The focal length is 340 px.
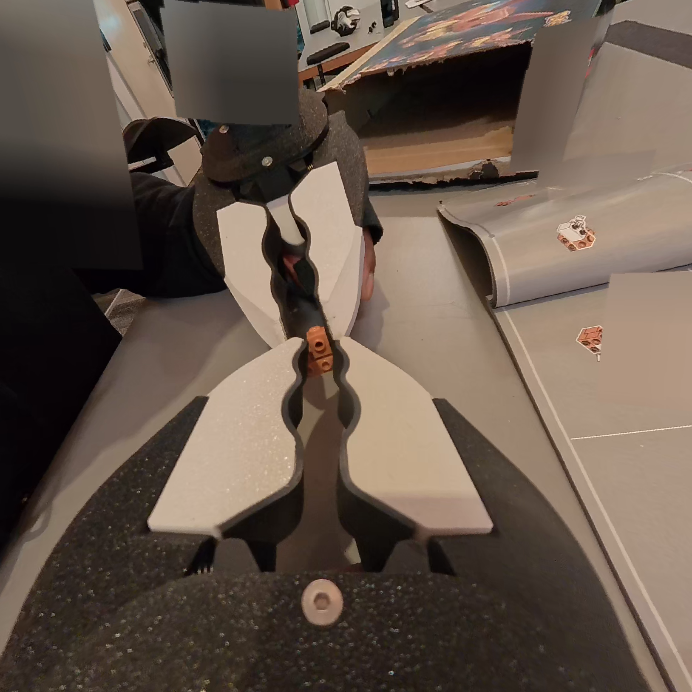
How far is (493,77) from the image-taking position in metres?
0.50

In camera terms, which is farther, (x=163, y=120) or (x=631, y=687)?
(x=163, y=120)

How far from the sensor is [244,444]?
7.7 centimetres

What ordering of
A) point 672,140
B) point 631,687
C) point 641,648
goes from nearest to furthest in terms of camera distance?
point 631,687 → point 641,648 → point 672,140

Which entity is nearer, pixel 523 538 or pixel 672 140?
pixel 523 538

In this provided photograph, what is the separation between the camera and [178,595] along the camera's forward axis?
46mm

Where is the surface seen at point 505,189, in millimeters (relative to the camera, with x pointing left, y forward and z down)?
(-132, 309, -130)

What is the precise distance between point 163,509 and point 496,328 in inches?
8.03

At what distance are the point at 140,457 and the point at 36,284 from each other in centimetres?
25.9

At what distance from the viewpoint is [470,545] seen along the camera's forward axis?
61 millimetres

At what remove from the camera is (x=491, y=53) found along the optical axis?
1.638 ft

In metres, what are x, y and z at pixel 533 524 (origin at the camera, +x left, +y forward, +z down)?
(-0.035, 0.066, 0.034)

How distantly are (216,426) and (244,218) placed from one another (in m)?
0.13

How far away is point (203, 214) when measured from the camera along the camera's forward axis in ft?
0.59

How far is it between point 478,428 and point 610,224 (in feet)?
0.43

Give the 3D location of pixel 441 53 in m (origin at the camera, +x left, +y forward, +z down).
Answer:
(-0.091, 0.364, -0.286)

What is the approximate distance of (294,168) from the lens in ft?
0.58

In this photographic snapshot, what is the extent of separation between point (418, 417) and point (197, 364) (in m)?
0.22

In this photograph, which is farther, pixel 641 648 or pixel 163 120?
pixel 163 120

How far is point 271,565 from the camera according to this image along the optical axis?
151mm

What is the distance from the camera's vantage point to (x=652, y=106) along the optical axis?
0.35 m

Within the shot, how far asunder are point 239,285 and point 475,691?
154 millimetres

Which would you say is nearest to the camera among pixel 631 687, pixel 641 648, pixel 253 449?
pixel 631 687
